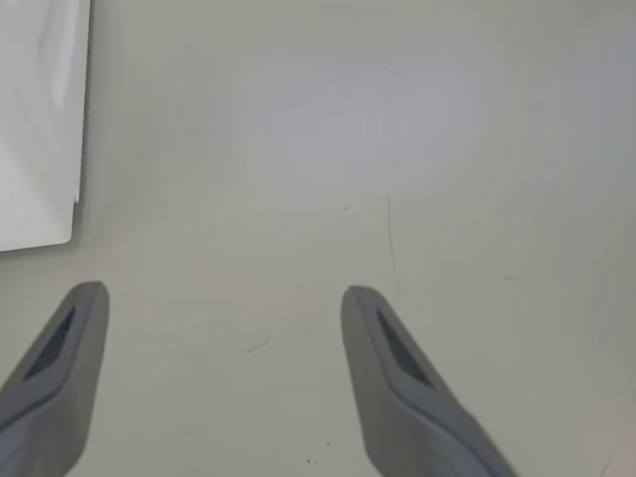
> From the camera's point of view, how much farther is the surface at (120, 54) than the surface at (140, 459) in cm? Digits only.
18.4
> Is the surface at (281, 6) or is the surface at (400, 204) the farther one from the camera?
surface at (281, 6)
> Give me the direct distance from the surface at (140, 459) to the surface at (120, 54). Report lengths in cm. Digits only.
36.4
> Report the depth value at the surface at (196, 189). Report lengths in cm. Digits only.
45.0
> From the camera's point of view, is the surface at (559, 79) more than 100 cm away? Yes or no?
No
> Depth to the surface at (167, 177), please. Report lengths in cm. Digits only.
45.5
